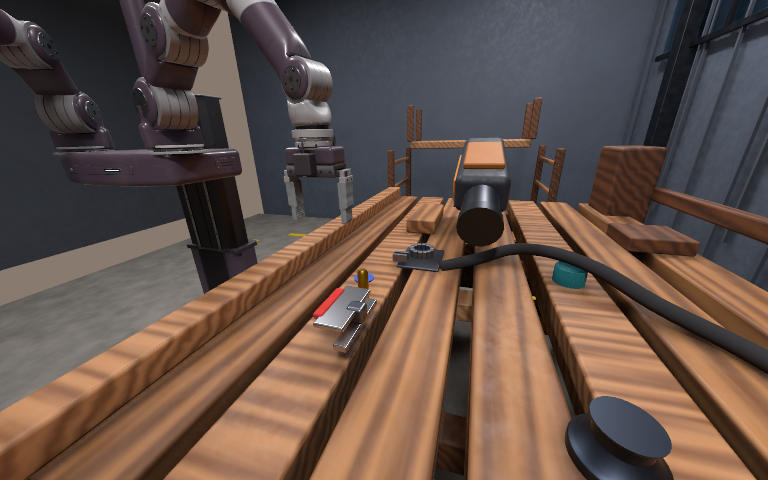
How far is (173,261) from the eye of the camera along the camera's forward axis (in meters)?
3.140

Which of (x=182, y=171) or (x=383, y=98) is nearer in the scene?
(x=182, y=171)

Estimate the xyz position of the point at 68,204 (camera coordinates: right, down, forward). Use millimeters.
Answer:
(-3981, -448, 3480)

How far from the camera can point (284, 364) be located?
49.5 centimetres

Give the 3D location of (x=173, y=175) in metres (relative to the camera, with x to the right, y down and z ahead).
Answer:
(-0.508, -0.156, 0.666)

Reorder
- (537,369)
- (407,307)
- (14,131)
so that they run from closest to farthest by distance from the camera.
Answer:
(537,369) < (407,307) < (14,131)

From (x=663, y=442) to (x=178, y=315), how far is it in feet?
2.455

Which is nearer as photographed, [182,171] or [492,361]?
[492,361]

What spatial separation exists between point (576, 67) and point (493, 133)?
3.358ft

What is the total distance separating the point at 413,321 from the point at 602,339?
366 mm

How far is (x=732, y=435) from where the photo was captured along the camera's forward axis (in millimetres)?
384

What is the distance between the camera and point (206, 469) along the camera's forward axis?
0.340 meters

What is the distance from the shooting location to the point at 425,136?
12.345ft

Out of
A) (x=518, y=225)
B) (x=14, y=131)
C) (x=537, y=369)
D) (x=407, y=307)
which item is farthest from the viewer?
(x=14, y=131)

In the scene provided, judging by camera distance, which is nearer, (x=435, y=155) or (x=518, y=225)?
(x=518, y=225)

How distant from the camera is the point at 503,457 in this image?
1.129 ft

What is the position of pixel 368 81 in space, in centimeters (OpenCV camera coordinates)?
(-21.1, -215.5, 375.0)

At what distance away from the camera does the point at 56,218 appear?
3391mm

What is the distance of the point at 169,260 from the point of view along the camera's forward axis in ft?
10.397

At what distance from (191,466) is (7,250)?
4.774m

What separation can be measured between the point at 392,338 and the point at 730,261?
241.9 centimetres

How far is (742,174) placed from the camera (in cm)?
167.9

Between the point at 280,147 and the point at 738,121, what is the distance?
4.867 metres
